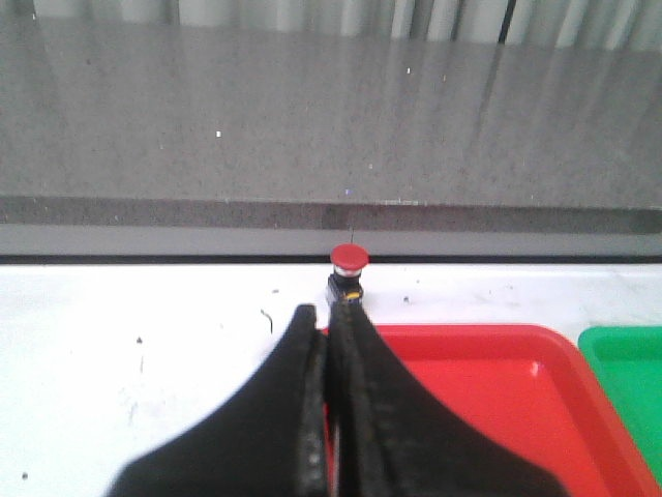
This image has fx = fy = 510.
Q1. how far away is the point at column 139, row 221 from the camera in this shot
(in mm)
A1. It's 541 millimeters away.

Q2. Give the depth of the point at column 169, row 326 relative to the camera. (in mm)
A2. It's roughly 512 millimeters from the lens.

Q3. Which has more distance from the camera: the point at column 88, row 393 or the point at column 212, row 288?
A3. The point at column 212, row 288 is deeper.

